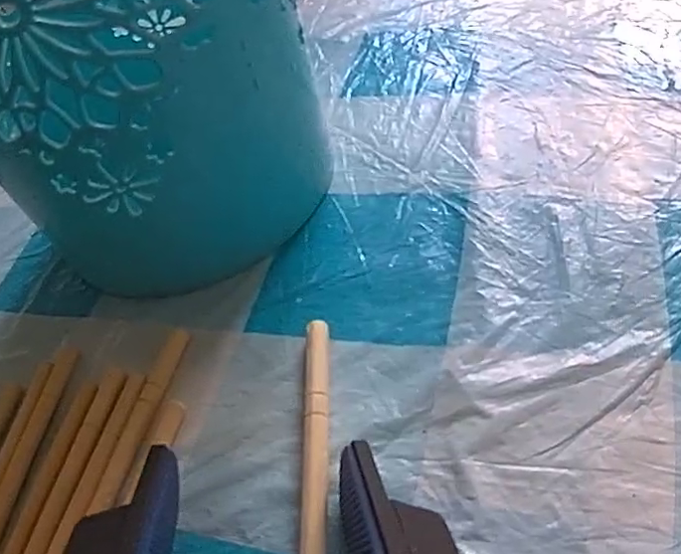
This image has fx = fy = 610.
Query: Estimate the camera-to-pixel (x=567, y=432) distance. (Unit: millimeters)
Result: 123 mm
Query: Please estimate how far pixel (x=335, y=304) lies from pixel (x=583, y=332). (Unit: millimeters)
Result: 65 mm
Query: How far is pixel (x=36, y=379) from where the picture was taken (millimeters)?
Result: 163 mm
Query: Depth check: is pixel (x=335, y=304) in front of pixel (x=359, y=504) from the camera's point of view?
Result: no
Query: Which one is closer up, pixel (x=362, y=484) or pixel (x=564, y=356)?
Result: pixel (x=362, y=484)
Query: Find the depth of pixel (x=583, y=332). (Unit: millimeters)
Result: 139 mm
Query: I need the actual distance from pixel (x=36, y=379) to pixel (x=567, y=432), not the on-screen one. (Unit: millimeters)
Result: 145 mm
